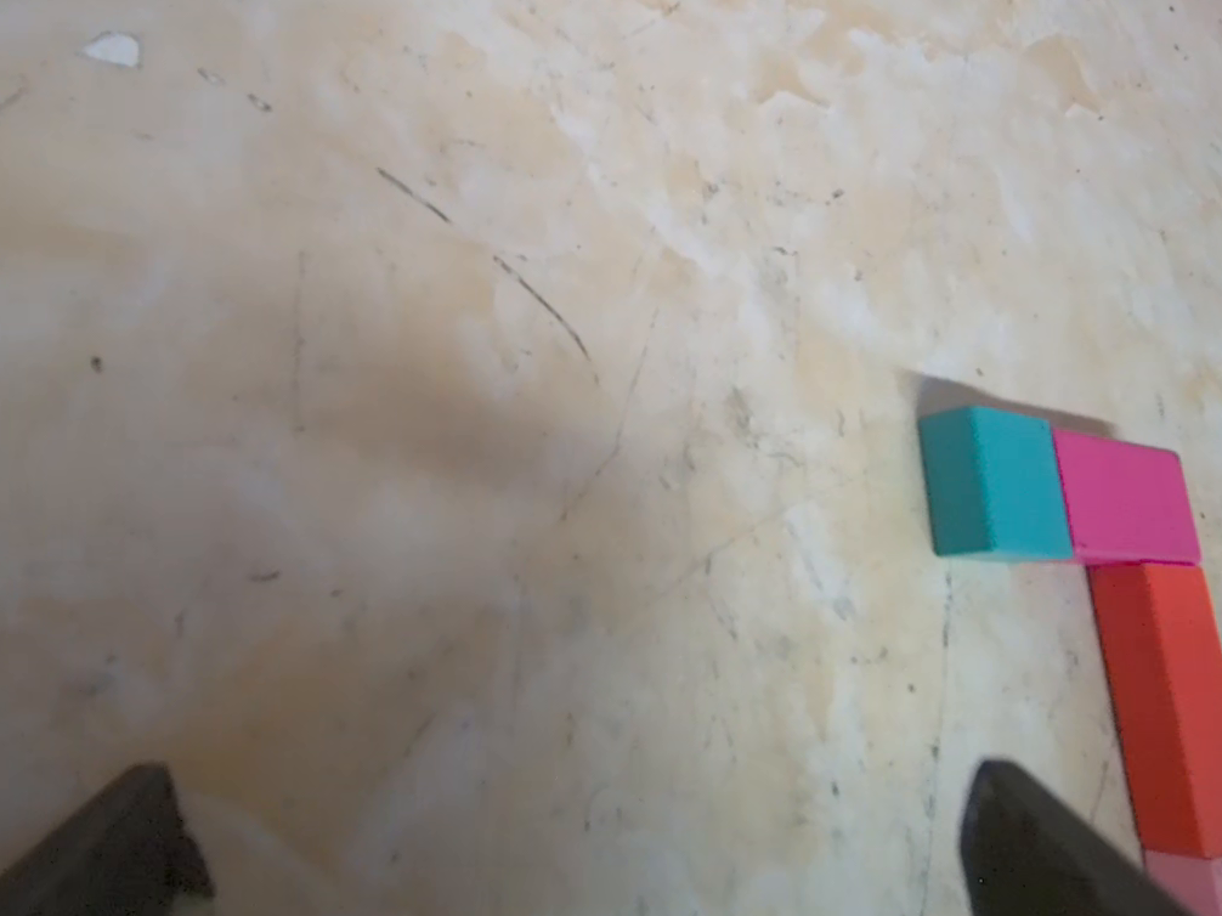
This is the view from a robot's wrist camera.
the teal block seen at (994,486) width estimate: 32 millimeters.
